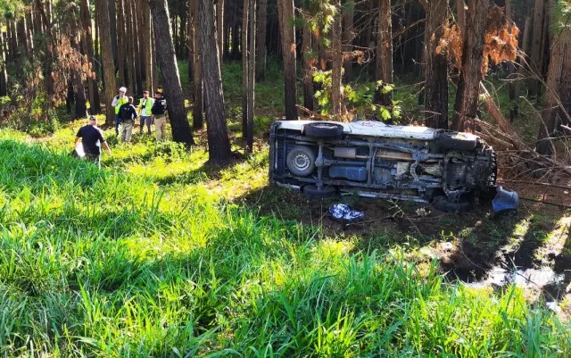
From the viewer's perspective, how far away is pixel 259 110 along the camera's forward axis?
2247cm

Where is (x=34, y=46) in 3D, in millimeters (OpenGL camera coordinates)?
(-10035, 5276, -20109)

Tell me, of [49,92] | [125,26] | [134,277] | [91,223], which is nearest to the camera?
[134,277]

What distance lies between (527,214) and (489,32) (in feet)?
14.4

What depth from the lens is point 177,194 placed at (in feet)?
29.0

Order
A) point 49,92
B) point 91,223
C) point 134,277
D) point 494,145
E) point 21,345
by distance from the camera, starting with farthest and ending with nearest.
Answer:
1. point 49,92
2. point 494,145
3. point 91,223
4. point 134,277
5. point 21,345

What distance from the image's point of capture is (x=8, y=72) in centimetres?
2669

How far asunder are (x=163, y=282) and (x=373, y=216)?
19.1 feet

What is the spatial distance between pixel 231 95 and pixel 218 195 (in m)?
17.0

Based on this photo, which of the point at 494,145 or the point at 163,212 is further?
the point at 494,145

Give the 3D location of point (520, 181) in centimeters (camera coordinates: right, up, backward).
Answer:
(458, -5, -981)

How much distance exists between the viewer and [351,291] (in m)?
4.05

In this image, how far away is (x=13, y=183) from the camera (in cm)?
715

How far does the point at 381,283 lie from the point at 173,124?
11.4m

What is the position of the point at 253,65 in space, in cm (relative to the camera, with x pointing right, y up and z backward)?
(-86, 306, -1359)

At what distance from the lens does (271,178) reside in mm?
10711

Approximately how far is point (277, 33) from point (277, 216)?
3510 centimetres

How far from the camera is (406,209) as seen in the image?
9531mm

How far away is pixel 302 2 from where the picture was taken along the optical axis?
1266 centimetres

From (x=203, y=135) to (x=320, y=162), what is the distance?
7.68 meters

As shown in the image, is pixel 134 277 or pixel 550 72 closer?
pixel 134 277

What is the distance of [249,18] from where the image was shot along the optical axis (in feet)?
47.1

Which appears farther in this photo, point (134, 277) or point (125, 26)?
point (125, 26)
